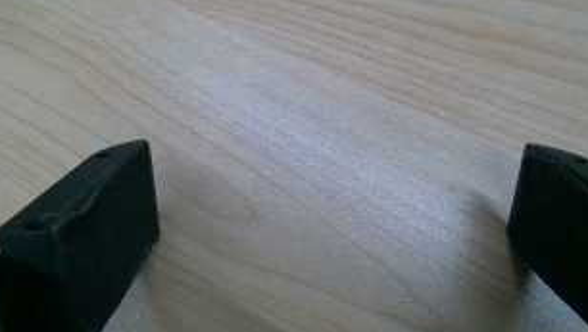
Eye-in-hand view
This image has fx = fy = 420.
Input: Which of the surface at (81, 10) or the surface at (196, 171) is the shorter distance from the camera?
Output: The surface at (196, 171)
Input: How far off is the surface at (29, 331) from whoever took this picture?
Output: 0.063 m
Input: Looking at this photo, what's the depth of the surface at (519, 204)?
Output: 0.085 m
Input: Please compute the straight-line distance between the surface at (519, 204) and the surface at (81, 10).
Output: 0.135 m
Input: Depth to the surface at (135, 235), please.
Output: 0.081 m
